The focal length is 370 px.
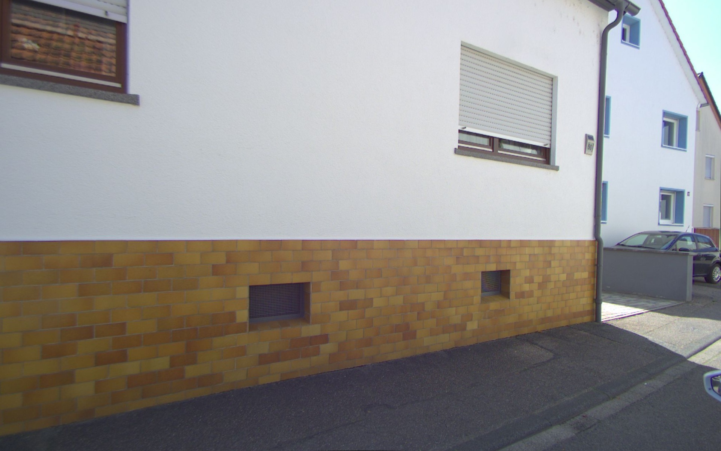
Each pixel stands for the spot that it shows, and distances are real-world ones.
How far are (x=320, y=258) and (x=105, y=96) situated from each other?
82.1 inches

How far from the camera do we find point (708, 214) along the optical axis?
23168 millimetres

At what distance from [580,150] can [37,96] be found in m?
6.57

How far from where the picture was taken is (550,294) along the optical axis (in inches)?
215

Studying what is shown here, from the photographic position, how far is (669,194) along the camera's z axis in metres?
15.1

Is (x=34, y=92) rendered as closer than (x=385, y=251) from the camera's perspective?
Yes

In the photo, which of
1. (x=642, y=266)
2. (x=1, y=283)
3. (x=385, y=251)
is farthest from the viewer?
(x=642, y=266)

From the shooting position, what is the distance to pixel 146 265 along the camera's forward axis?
2.83 meters

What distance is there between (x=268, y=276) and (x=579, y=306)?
5056mm

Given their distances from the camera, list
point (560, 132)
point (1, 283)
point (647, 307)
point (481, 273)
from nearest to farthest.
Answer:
point (1, 283) → point (481, 273) → point (560, 132) → point (647, 307)

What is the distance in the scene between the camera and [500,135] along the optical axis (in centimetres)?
501

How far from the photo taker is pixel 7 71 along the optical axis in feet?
8.18

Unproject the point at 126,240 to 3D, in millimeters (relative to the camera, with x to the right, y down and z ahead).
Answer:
(-1779, 87, 2780)

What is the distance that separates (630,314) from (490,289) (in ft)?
11.5

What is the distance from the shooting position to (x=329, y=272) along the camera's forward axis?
3622 millimetres

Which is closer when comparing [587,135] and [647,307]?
[587,135]

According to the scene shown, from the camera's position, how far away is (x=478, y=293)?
4.87 metres

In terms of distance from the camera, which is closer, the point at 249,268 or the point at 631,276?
the point at 249,268

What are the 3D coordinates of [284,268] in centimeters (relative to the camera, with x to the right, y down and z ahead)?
(-72, 35, 340)

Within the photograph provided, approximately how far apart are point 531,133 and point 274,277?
418cm

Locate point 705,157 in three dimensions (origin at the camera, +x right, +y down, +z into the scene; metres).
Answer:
(21.43, -4.26, 23.14)

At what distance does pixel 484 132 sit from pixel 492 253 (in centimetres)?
150

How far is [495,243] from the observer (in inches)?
192
